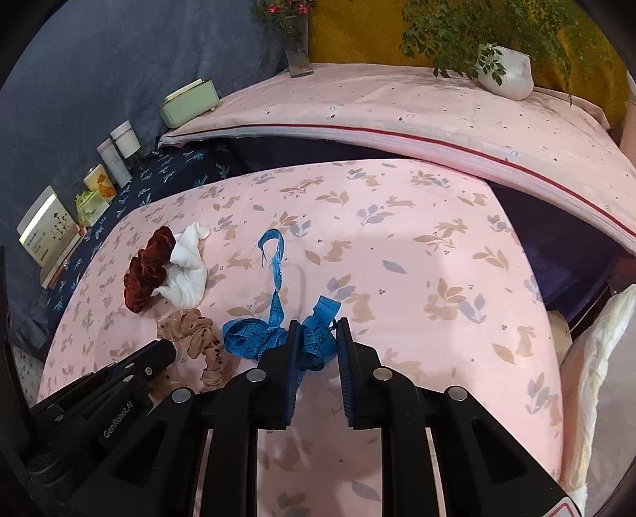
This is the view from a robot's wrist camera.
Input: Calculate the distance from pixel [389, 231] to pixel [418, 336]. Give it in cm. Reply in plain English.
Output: The vector from pixel [389, 231] to pixel [418, 336] has a length of 9.7 cm.
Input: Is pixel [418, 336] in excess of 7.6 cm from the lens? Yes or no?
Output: Yes
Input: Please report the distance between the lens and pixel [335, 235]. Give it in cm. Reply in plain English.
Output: The range from the camera to pixel [335, 235] is 21.5 cm.
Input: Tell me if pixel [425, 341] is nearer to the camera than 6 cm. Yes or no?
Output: No
